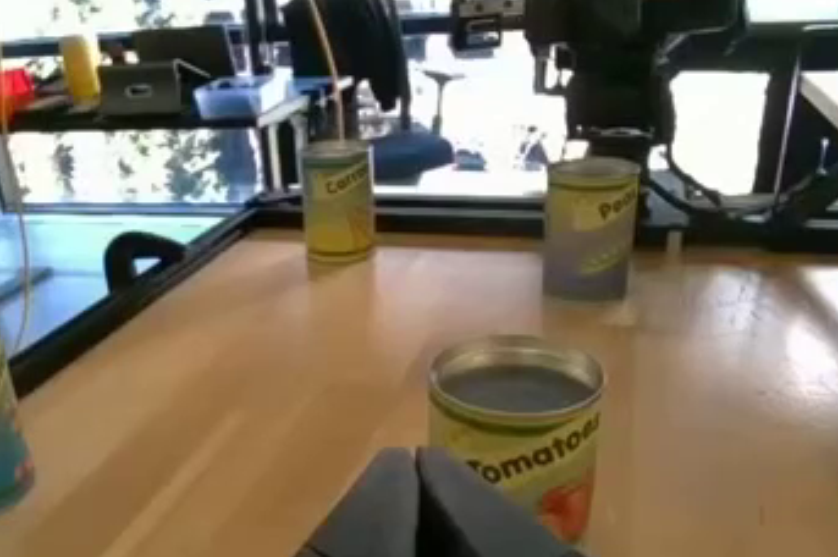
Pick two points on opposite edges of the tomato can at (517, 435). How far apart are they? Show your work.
True size ≈ 6.3 cm
Edge pixels: (430, 425), (597, 445)
Size in pixels = √((597 - 430)² + (445 - 425)²) = 168 px
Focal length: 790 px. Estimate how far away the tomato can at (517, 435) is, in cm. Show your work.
Depth = focal length × true size / size in pixels = 790 × 6.3 / 168 = 29.6 cm
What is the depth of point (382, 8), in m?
3.004
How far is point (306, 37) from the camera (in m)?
3.026
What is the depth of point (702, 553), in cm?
34.8
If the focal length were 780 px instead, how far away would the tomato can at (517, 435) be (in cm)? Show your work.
Depth = focal length × true size / size in pixels = 780 × 6.3 / 168 = 29.2 cm
